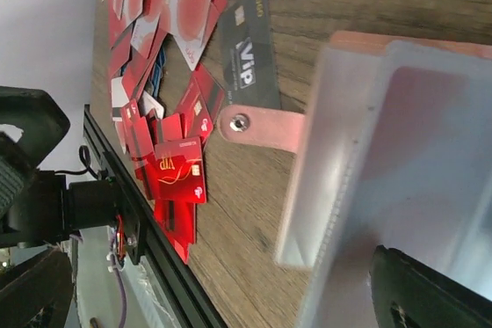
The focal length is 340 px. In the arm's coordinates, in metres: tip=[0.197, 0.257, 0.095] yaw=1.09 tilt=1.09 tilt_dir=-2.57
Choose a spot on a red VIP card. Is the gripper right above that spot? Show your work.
Red VIP card: pixel (178, 166)
Where the gripper would land: (398, 231)
Offset right in the image ≈ -0.198 m
Offset up in the image ≈ 0.019 m
Image right, in the arm's axes = (cos(yaw), sin(yaw)) = (cos(1.09), sin(1.09)) = (0.462, 0.887)
Image up, in the arm's axes = (-sin(yaw), cos(yaw)) = (-0.887, 0.462)
Move = offset right · image right + offset up · image up = -0.198 · (0.462, 0.887) + 0.019 · (-0.887, 0.462) = (-0.108, -0.167) m
Target = tip + move = (0.197, 0.257) + (-0.108, -0.167) = (0.089, 0.090) m
Distance to move = √((-0.108)² + (-0.167)²) = 0.199 m
Lined up (within 0.02 m)? 0.199 ≥ 0.02, so no
